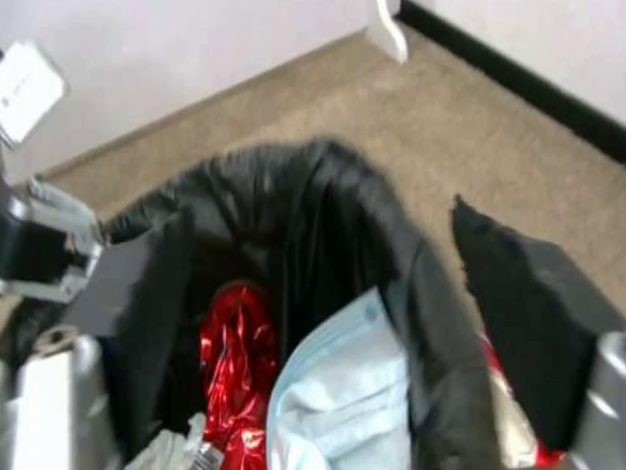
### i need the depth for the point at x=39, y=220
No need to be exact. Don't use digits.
twenty-three centimetres

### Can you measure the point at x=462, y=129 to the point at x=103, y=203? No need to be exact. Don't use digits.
seventy-one centimetres

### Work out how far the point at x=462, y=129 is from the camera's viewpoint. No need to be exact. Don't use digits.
eighty-eight centimetres

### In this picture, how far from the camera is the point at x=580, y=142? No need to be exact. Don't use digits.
eighty-four centimetres

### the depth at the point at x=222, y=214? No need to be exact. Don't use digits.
twenty-six centimetres

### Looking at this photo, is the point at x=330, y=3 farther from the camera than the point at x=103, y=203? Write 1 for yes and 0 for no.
1

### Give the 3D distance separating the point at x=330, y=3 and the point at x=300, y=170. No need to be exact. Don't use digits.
eighty-seven centimetres

